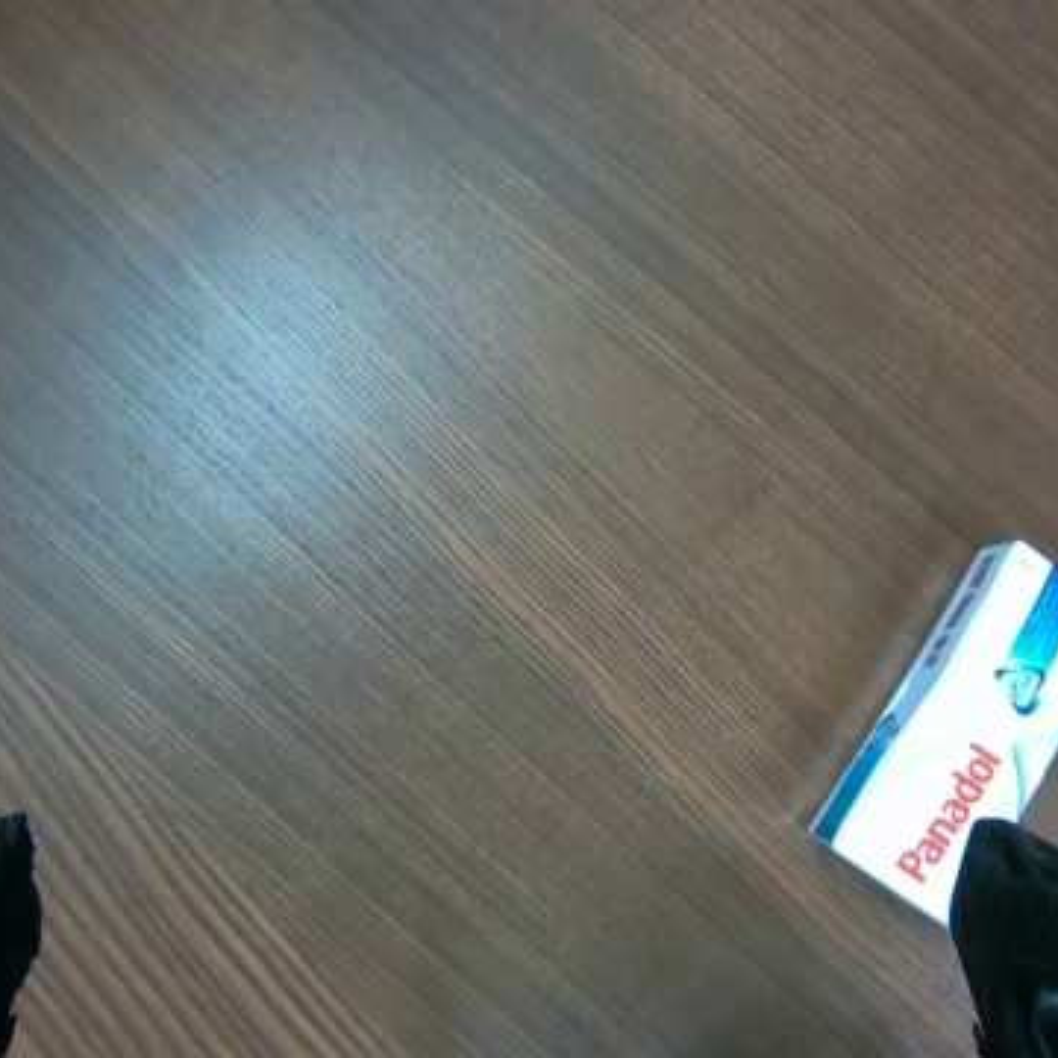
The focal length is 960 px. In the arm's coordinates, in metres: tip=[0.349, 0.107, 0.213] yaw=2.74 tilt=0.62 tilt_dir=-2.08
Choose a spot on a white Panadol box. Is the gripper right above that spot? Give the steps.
White Panadol box: at (1024, 645)
Where the gripper would land: (442, 736)
Error right in the image ~ 0.188 m
Error up in the image ~ 0.032 m
Image right, in the arm's axes = (cos(yaw), sin(yaw)) = (cos(2.74), sin(2.74)) = (-0.920, 0.391)
Image up, in the arm's axes = (-sin(yaw), cos(yaw)) = (-0.391, -0.920)
Move = error right * image right + error up * image up = 0.188 * (-0.920, 0.391) + 0.032 * (-0.391, -0.920) = (-0.185, 0.044) m
New position = tip + move = (0.349, 0.107) + (-0.185, 0.044) = (0.164, 0.151) m
Distance to move = sqrt((-0.185)**2 + 0.044**2) = 0.190 m
Lined up (within 0.02 m)? 0.190 >= 0.02, so no
